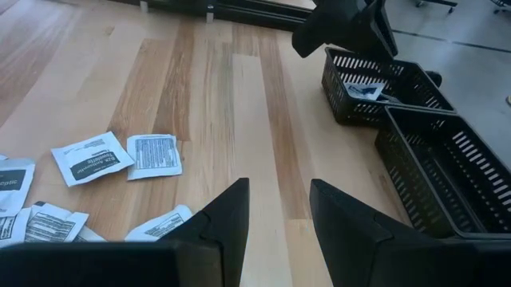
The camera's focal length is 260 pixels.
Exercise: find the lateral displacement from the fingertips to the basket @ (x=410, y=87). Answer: 9.0 inches right, more or less.
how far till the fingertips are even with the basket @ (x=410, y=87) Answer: 12.0 inches more.
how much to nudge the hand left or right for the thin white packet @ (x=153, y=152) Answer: Around 4.4 inches left.
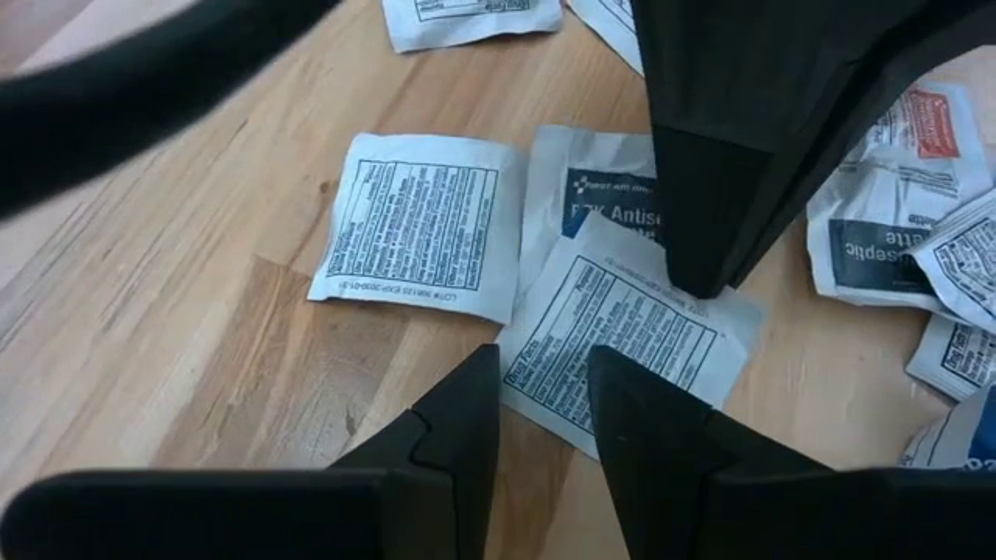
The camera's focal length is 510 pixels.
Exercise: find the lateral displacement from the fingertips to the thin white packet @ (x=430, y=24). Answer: 1.2 inches left, more or less.
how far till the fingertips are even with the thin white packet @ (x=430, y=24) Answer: 2.3 inches more.
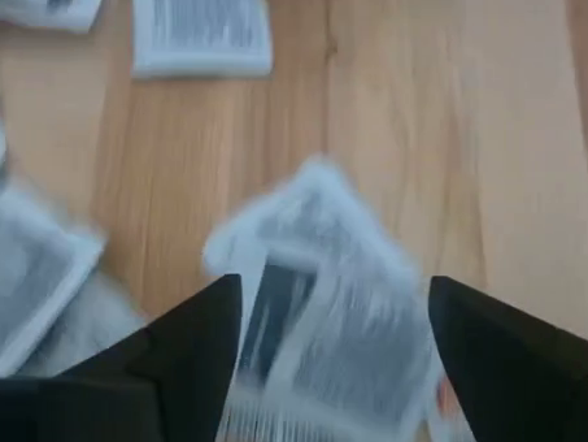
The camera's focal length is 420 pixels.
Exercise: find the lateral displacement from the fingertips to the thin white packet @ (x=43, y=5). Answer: 3.8 inches left, more or less.
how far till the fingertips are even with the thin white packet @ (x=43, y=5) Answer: 2.3 inches more.
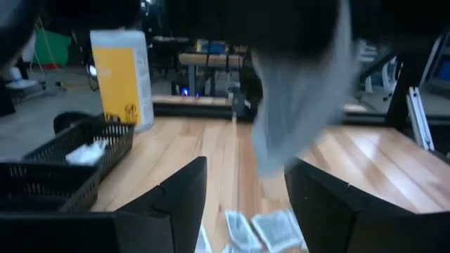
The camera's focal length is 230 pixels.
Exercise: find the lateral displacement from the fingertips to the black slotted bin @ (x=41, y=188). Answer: 10.7 inches left, more or less.
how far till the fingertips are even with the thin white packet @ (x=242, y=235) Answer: 4.4 inches more.
